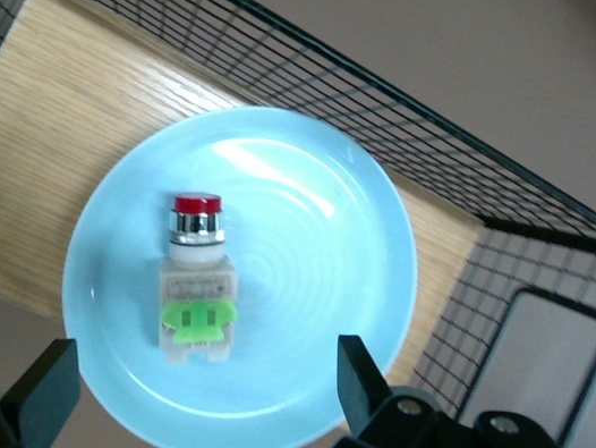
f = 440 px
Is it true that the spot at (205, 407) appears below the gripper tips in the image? yes
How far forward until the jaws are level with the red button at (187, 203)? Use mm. about 53 mm
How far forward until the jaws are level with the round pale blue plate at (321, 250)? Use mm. about 88 mm
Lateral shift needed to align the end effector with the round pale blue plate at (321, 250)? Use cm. right 6 cm
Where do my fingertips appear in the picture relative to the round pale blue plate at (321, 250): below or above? below
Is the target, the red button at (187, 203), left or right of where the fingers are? left
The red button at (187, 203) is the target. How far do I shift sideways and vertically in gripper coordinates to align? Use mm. left 14 mm and up 47 mm
